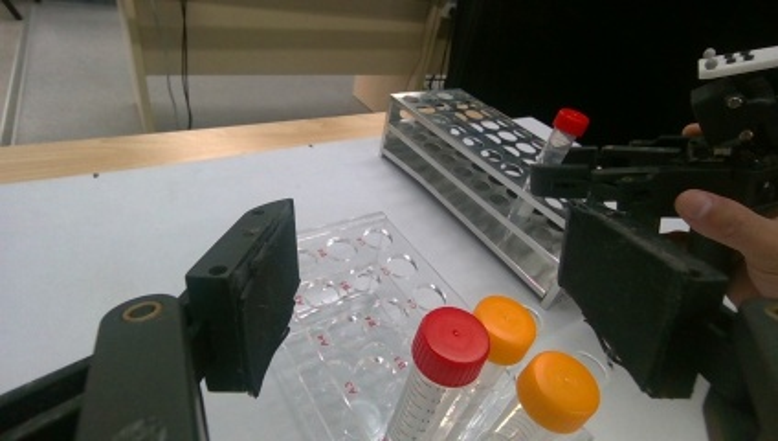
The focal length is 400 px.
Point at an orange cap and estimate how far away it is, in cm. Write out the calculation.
Pixel: (507, 318)
Endpoints: (497, 295), (518, 360)
Span in pixels = √((518 - 497)² + (360 - 295)²) = 68 px
Actual span ≈ 2.1 cm
Depth = focal length × actual span / span in pixels = 400 × 2.1 / 68 = 12.4 cm
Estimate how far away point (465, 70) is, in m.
1.470
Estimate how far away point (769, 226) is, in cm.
19.6
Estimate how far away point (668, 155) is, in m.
0.262
